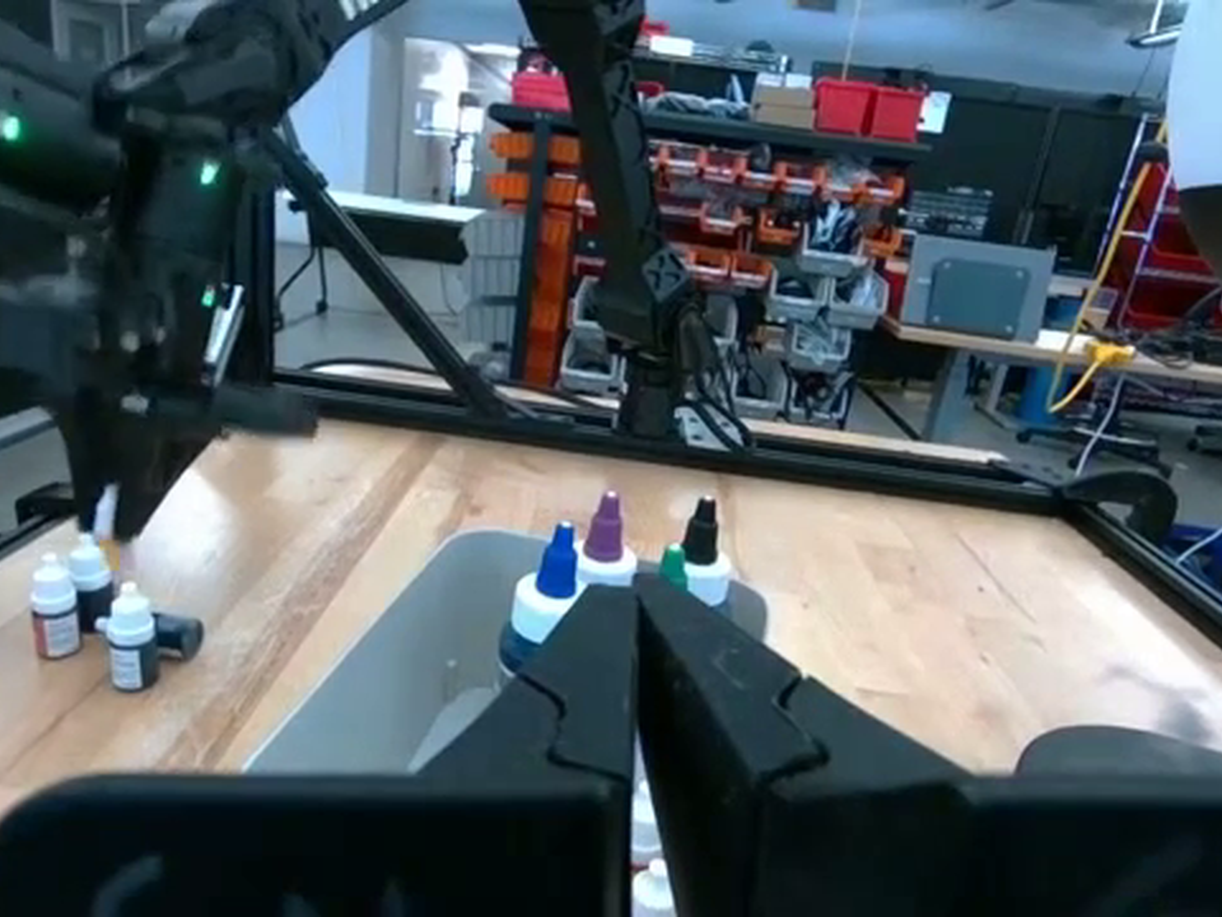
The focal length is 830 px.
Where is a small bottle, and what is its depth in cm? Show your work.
Pixel: (57, 638)
Opposite edges: (50, 553), (58, 657)
Apparent size = √((58 − 50)² + (657 − 553)²) = 104 px
Real size ≈ 4.8 cm
Distance = focal length × real size ÷ apparent size = 830 × 4.8 ÷ 104 = 38.3 cm
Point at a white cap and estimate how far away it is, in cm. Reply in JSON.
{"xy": [52, 582], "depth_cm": 36.6}
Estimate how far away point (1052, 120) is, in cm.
355.4
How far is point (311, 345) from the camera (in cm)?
340.3
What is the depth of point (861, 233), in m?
2.141
